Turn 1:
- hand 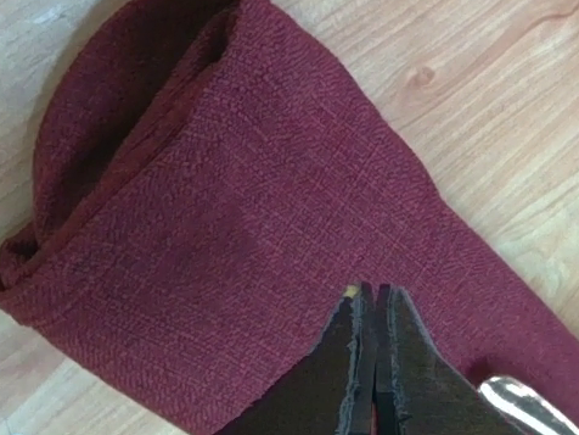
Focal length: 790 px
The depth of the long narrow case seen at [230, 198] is 17.6 cm.
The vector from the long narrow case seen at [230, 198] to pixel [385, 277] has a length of 5.6 cm.
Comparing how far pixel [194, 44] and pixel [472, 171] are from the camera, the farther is pixel [472, 171].
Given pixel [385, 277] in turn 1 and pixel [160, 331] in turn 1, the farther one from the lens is pixel [385, 277] in turn 1.
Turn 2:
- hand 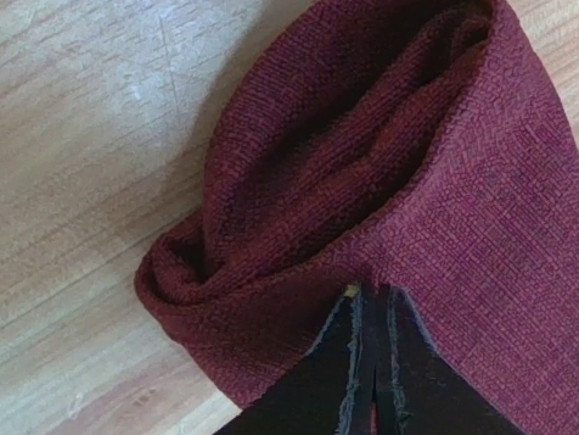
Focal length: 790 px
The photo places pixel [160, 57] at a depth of 13.6 cm.
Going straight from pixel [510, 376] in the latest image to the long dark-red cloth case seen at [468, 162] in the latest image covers 5.2 cm.
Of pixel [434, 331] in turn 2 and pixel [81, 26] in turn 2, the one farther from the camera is pixel [434, 331] in turn 2.
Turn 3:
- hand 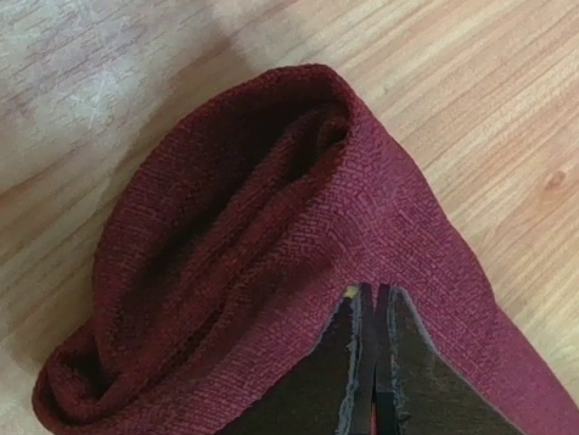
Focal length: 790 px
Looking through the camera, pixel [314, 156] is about 15.6 cm away.
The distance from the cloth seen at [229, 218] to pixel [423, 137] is 6.2 cm.
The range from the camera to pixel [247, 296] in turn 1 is 18.6 cm.
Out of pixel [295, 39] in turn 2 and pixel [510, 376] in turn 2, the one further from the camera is pixel [510, 376] in turn 2.
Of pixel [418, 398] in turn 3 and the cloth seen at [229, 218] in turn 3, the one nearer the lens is pixel [418, 398] in turn 3.
